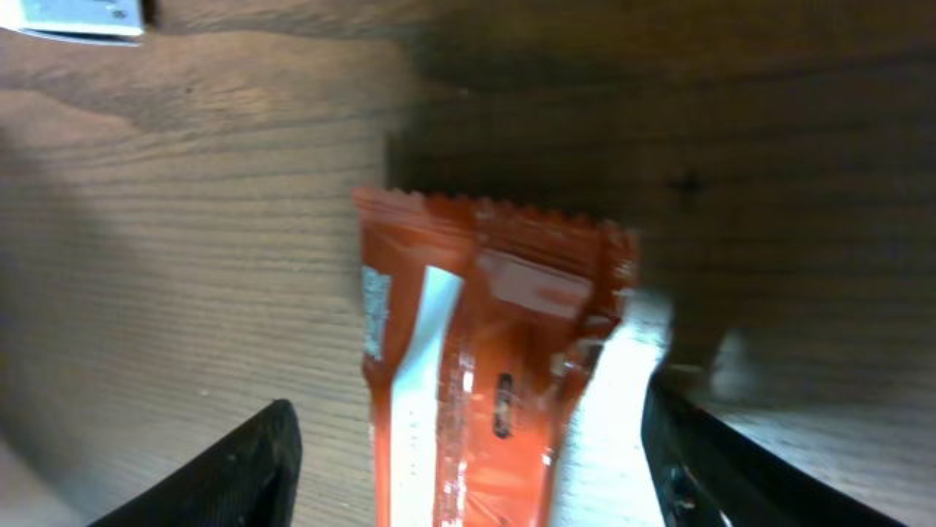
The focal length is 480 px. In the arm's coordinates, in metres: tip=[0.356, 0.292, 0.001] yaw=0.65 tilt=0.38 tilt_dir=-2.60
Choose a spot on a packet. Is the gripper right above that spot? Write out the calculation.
Packet: pixel (499, 280)
Where the gripper would land: (462, 435)
Error right in the image ≈ 0.008 m
Error up in the image ≈ 0.037 m
Image right, in the arm's axes = (cos(yaw), sin(yaw)) = (cos(0.65), sin(0.65)) = (0.796, 0.605)
Image up, in the arm's axes = (-sin(yaw), cos(yaw)) = (-0.605, 0.796)
Move = error right × image right + error up × image up = 0.008 × (0.796, 0.605) + 0.037 × (-0.605, 0.796) = (-0.016, 0.034) m
New position = tip + move = (0.356, 0.292) + (-0.016, 0.034) = (0.340, 0.326) m
Distance to move = √((-0.016)² + 0.034²) = 0.038 m
Lined up (within 0.02 m)? 0.038 ≥ 0.02, so no
